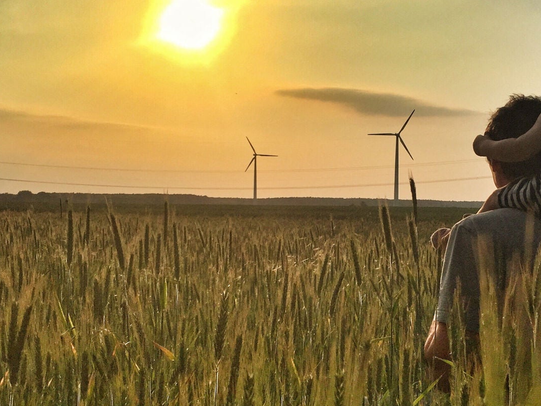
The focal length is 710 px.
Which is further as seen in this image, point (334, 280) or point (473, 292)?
point (334, 280)

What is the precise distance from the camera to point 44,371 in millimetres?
1631

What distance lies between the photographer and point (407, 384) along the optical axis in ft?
5.38

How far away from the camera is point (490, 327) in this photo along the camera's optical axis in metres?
0.90

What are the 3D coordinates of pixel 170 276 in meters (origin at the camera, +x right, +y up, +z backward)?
(-0.46, -0.35, -3.39)

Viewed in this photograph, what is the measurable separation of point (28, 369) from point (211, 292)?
4.13ft

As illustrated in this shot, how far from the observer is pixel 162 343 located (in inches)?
93.1

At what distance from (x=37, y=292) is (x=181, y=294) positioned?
37.8 inches

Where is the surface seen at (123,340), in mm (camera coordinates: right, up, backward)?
(-502, -476, -2493)

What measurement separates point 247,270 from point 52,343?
2564 mm

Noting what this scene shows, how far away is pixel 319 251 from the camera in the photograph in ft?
17.2

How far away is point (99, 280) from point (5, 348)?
0.65 m

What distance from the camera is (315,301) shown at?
2.69m

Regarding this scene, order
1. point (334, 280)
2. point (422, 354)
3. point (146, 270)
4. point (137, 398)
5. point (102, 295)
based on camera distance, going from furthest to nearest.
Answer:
point (146, 270) → point (334, 280) → point (102, 295) → point (422, 354) → point (137, 398)

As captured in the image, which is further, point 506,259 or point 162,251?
point 162,251

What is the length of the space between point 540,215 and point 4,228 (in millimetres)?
7754

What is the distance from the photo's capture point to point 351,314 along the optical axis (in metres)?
2.40

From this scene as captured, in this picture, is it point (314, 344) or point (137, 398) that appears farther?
point (314, 344)

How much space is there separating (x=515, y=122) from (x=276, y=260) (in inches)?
122

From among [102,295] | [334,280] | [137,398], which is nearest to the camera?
[137,398]

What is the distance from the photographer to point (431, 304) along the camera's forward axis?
2869 millimetres

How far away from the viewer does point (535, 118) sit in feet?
7.93

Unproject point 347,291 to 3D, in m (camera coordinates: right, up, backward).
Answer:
(0.31, -0.36, -2.87)
